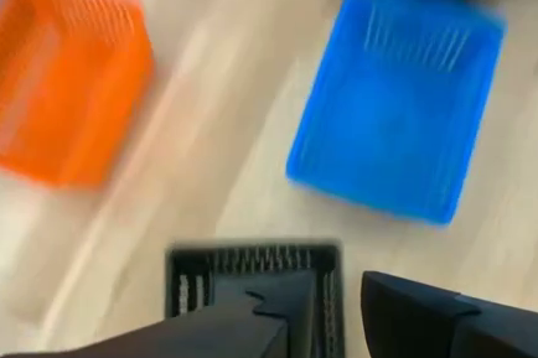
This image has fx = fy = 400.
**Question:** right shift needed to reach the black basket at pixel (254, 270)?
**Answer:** no

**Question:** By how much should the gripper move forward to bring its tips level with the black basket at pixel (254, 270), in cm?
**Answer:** About 18.6 centimeters along the axis.

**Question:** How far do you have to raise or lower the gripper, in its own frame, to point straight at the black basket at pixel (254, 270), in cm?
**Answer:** Go 8.4 centimeters down.

